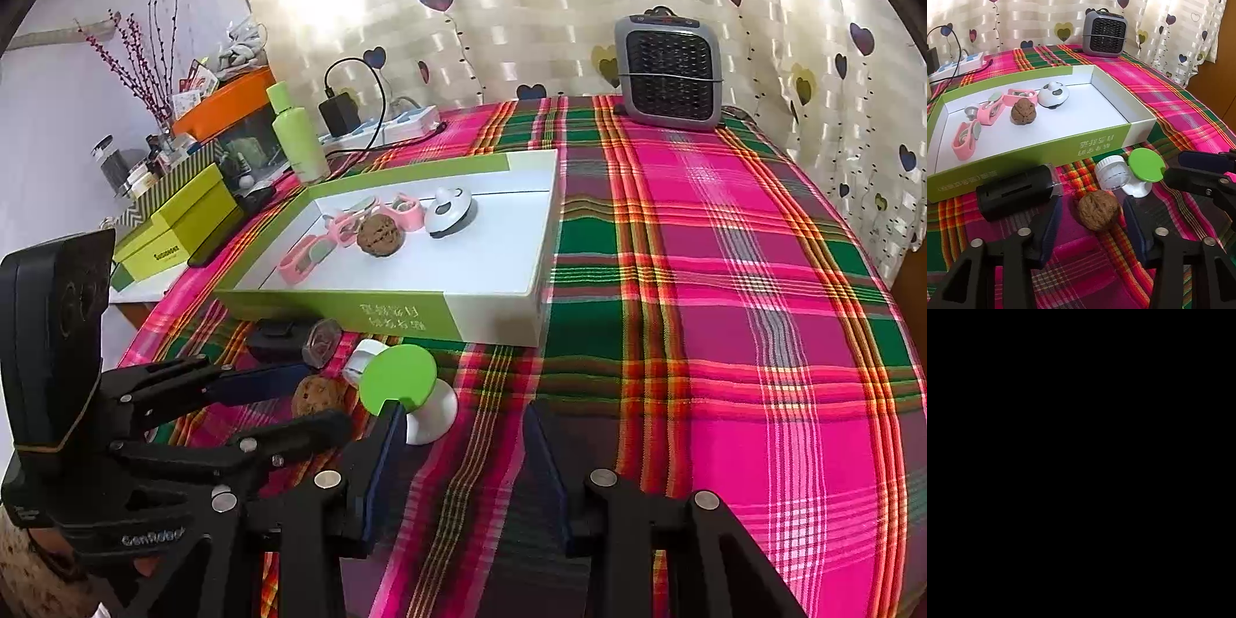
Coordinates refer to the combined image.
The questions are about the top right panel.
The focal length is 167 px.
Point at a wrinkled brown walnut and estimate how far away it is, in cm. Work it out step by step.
Pixel: (1098, 212)
Opposite edges: (1082, 224), (1114, 195)
Size in pixels = √((1114 - 1082)² + (224 - 195)²) = 43 px
True size ≈ 3.0 cm
Distance from the camera = focal length × true size / size in pixels = 167 × 3.0 / 43 = 11.7 cm
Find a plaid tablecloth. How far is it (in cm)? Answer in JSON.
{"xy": [1092, 285], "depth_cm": 9.0}
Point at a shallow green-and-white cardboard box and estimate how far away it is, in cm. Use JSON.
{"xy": [1027, 160], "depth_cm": 12.1}
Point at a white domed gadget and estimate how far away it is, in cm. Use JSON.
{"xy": [1053, 97], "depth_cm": 19.3}
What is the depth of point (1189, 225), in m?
0.127
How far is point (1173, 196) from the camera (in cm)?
14.5
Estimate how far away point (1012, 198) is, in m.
0.104
